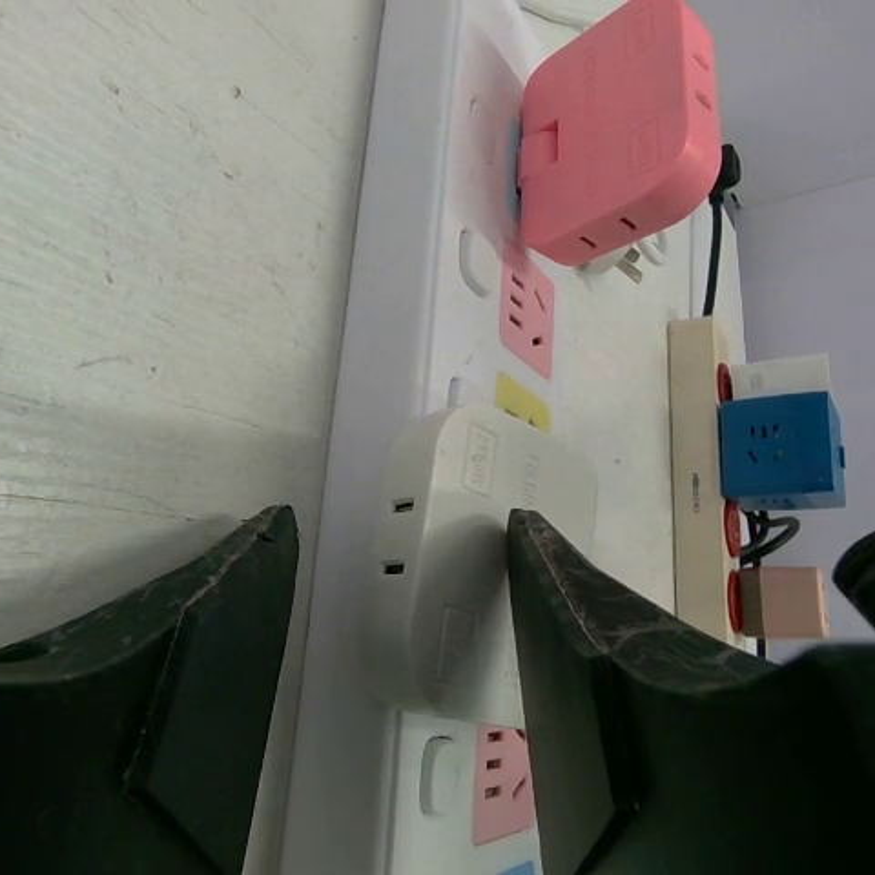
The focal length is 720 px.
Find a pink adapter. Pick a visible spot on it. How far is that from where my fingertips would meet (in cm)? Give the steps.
Where the fingertips would meet: at (397, 525), depth ≈ 14.9 cm
Pink adapter: at (622, 123), depth ≈ 18.3 cm
Forward = object depth − fingertip depth = 18.3 − 14.9 = 3.4 cm
Right of the fingertips ≈ 5.7 cm
Down from the fingertips ≈ -9.9 cm
Distance = √(forward² + right² + down²) = √(3.4² + 5.7² + (-9.9)²) = 11.9 cm
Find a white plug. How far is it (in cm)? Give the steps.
Position in the image: (440, 655)
Edge pixels: (455, 716), (503, 412)
Apparent span = √((503 − 455)² + (716 − 412)²) = 308 px
Physical span ≈ 6.6 cm
Distance = focal length × physical span ÷ apparent span = 720 × 6.6 ÷ 308 = 15.4 cm
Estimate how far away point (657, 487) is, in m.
0.418
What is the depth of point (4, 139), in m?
0.119
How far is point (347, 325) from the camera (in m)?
0.188
